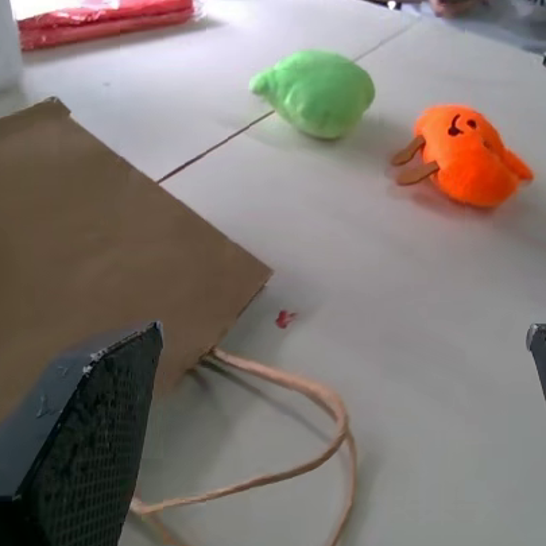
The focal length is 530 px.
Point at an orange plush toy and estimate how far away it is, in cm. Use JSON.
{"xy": [468, 162], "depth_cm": 36.3}
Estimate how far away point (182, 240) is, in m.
0.279
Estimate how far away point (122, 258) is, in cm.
25.8
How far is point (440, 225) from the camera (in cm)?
36.3
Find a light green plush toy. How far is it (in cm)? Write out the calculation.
Location: (317, 91)
Opposite edges: (280, 61), (359, 120)
Apparent size = √((359 - 280)² + (120 - 61)²) = 99 px
Physical size ≈ 7.4 cm
Depth = focal length × physical size / apparent size = 530 × 7.4 / 99 = 39.6 cm
